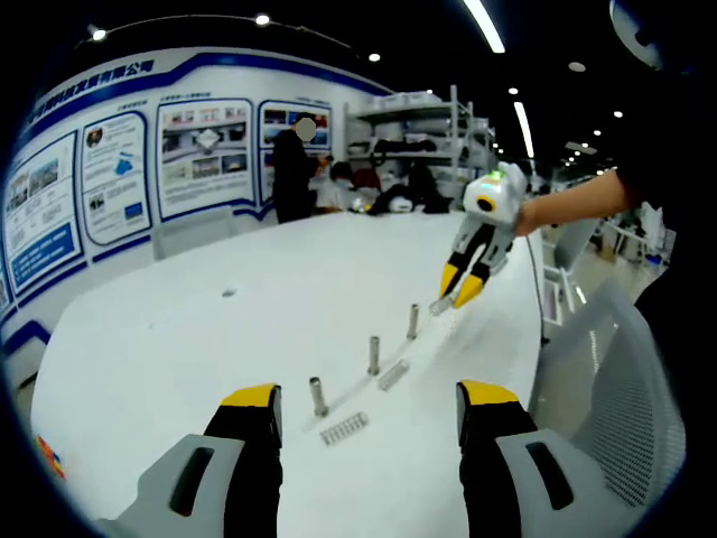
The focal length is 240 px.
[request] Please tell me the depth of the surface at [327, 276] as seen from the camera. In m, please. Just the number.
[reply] 0.58
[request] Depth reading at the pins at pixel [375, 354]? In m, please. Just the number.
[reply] 0.28
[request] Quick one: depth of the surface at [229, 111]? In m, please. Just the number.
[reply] 1.54
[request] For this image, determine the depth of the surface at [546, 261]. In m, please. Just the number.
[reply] 0.99
